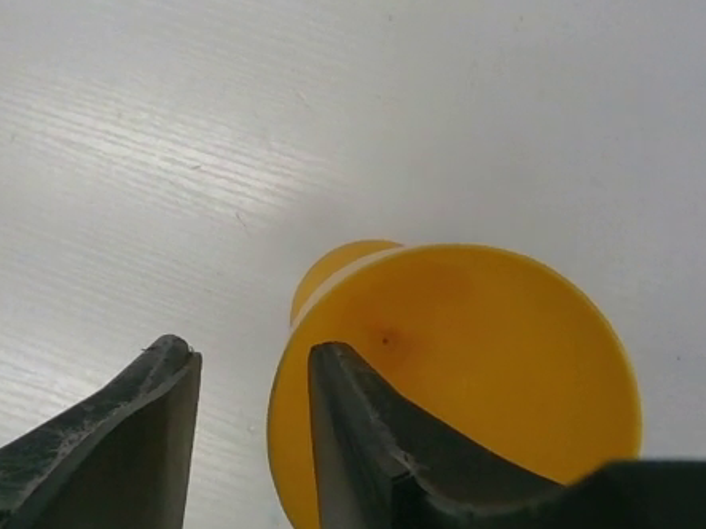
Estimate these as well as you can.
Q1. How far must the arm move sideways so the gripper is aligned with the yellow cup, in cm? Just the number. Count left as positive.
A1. -5.3

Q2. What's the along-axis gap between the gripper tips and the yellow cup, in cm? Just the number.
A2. 0.5

